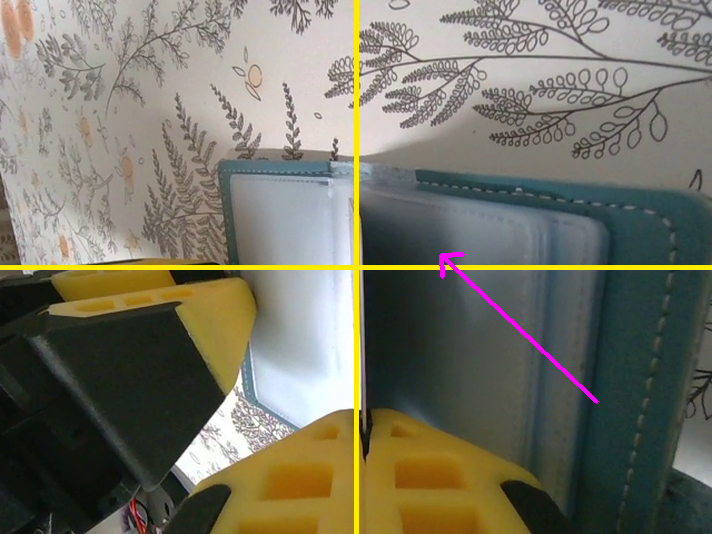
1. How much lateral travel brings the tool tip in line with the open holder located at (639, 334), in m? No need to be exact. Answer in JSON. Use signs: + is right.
{"right_m": 0.05}
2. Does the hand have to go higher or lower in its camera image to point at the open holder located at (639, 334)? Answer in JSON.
{"answer": "up"}
